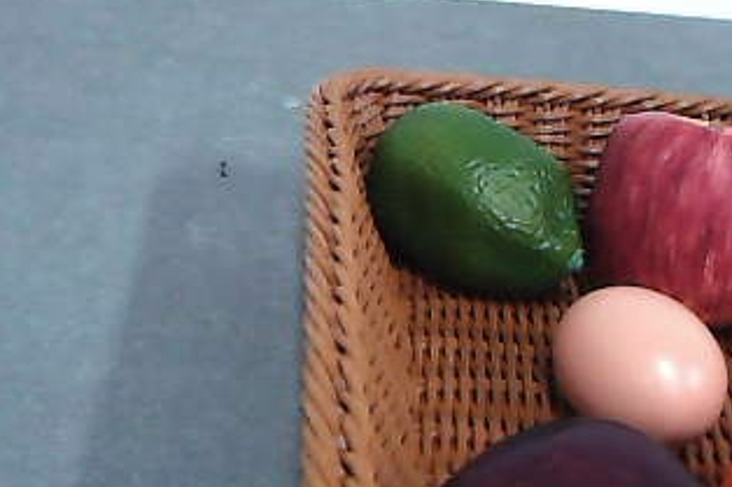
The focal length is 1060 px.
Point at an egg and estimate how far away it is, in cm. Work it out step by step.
Location: (639, 362)
Opposite edges: (553, 331), (726, 389)
Apparent size = √((726 - 553)² + (389 - 331)²) = 182 px
Real size ≈ 5.1 cm
Depth = focal length · real size / apparent size = 1060 · 5.1 / 182 = 29.7 cm
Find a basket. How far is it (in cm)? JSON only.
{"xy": [348, 329], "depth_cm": 25.5}
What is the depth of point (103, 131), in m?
0.483
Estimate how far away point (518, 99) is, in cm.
40.8
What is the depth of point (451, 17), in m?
0.682
